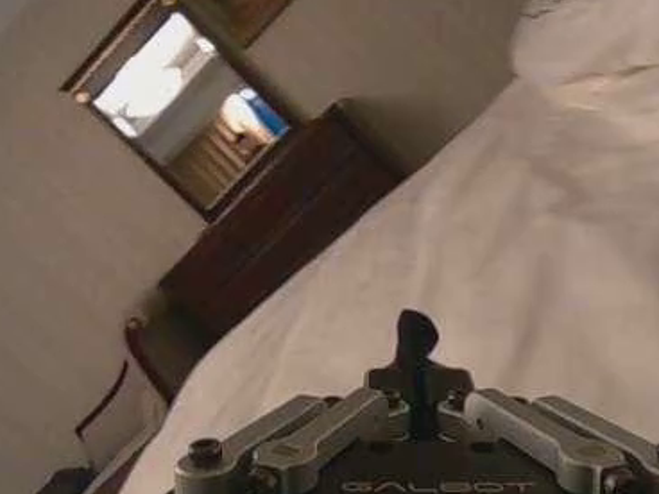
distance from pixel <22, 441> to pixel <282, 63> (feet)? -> ~8.1 feet
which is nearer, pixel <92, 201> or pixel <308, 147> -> pixel <308, 147>
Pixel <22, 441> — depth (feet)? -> ~13.0 feet
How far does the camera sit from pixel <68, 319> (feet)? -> ~12.3 feet
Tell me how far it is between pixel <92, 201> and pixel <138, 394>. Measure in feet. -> ~3.4 feet
